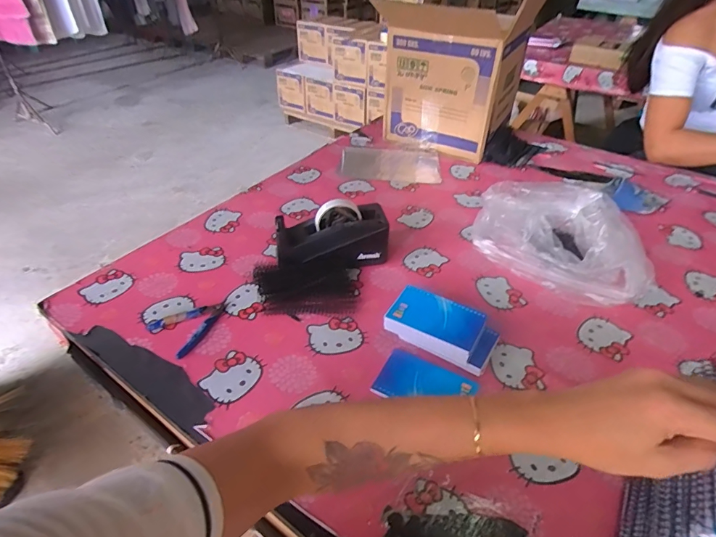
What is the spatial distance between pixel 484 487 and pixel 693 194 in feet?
3.259

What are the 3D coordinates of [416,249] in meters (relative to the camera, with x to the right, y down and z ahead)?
(0.117, -0.037, 0.842)

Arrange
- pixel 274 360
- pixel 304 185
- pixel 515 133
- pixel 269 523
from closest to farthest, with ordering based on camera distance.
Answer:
pixel 269 523 → pixel 274 360 → pixel 304 185 → pixel 515 133

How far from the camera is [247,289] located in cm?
74.3

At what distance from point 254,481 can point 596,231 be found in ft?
2.204

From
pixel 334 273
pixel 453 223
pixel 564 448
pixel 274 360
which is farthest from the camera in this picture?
pixel 453 223

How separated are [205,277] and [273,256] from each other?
132 mm

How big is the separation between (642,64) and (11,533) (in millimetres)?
1507

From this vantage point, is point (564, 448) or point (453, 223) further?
point (453, 223)

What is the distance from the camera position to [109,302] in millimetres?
728

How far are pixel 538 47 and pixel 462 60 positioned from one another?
5.164 feet

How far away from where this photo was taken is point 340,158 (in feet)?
3.935

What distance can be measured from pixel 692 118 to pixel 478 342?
3.326ft

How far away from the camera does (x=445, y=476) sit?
1.639ft

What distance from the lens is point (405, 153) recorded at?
1225 millimetres

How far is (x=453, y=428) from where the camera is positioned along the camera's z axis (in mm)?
341

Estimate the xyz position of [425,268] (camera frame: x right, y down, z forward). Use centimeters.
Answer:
(12.9, 0.1, 80.6)

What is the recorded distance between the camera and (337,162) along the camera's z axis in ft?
3.908

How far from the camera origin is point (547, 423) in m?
0.322

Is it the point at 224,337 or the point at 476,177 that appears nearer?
the point at 224,337

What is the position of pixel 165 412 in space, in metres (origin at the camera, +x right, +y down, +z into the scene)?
(-0.262, 0.196, 0.575)

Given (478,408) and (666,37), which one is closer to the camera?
(478,408)

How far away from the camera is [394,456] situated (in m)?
0.340
